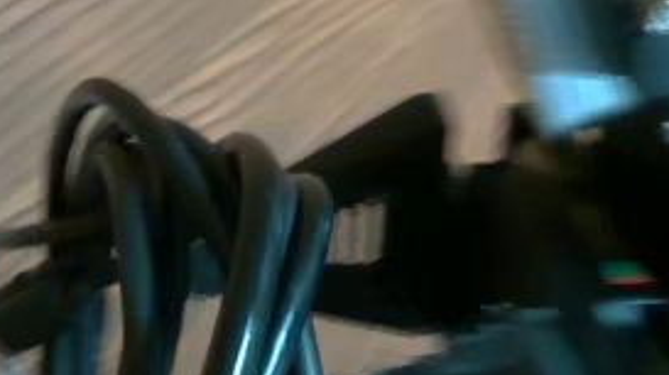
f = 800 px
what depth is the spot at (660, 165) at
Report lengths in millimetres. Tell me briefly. Approximately 134mm.
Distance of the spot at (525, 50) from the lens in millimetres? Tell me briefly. Roughly 123mm.
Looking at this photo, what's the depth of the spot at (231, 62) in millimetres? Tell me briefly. Looks like 401mm.
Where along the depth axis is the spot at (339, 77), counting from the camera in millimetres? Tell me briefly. About 465mm.
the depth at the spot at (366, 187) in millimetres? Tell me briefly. 191mm from the camera.
